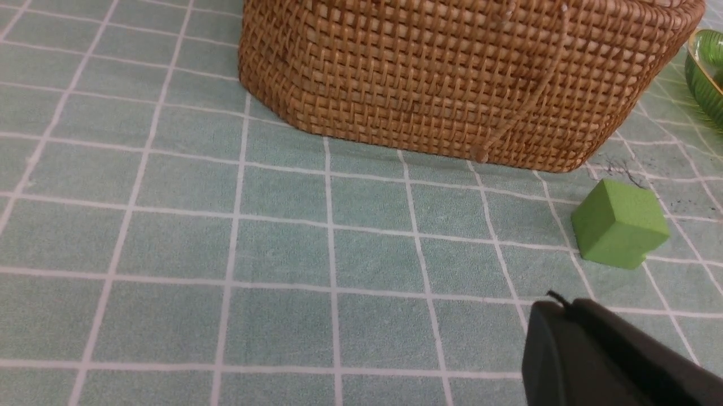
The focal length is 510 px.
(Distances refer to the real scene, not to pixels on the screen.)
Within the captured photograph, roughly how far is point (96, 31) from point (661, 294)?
40.6 cm

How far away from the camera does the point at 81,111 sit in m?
0.290

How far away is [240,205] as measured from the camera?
273mm

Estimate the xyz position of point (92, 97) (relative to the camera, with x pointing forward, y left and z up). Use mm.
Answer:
(301, 160, 66)

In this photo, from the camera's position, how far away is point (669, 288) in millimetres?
324

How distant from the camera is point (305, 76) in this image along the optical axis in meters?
0.287

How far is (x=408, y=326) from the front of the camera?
24.7 centimetres

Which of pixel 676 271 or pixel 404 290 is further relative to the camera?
pixel 676 271

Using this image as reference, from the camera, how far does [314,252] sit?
264mm

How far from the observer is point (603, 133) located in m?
0.326

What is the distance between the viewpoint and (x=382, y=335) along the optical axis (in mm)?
240

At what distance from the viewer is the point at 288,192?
28.9 cm

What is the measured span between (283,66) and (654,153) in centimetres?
34.2

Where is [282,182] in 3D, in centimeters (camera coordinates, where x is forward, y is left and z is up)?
(29.4, 4.8, 1.5)

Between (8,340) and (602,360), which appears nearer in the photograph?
(602,360)

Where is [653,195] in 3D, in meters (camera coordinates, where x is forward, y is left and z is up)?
(0.316, -0.177, 0.008)

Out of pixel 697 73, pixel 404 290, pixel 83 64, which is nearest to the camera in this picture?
pixel 404 290

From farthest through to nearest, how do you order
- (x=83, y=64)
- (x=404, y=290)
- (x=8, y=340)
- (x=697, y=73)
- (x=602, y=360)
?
1. (x=697, y=73)
2. (x=83, y=64)
3. (x=404, y=290)
4. (x=8, y=340)
5. (x=602, y=360)

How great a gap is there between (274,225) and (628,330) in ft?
0.651

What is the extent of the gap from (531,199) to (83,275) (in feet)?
0.887

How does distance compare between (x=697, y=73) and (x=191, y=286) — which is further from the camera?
(x=697, y=73)

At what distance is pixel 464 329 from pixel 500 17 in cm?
15.7

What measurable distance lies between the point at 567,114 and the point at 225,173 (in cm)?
20.5
